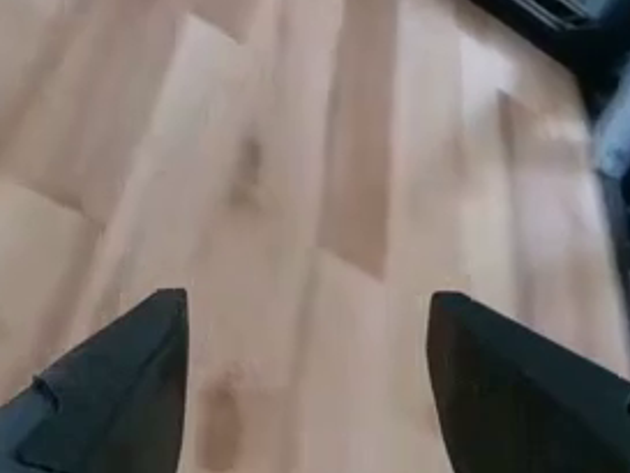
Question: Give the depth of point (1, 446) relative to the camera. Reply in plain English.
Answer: Measured from the camera, point (1, 446) is 6.1 centimeters away.

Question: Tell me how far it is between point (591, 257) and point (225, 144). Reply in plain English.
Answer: Measured in 3D, the distance from point (591, 257) to point (225, 144) is 26.7 centimeters.

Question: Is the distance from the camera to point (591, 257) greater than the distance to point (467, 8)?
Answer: no

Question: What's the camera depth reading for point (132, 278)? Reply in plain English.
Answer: Point (132, 278) sits 27.6 centimeters from the camera.

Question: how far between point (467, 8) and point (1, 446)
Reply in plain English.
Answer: A string stretched from point (467, 8) to point (1, 446) would measure 55.6 centimeters.

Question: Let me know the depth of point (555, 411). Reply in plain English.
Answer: In this image, the depth of point (555, 411) is roughly 7.5 centimeters.

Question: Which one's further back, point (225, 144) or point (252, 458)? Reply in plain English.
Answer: Of point (225, 144) and point (252, 458), the one with the larger depth is point (225, 144).

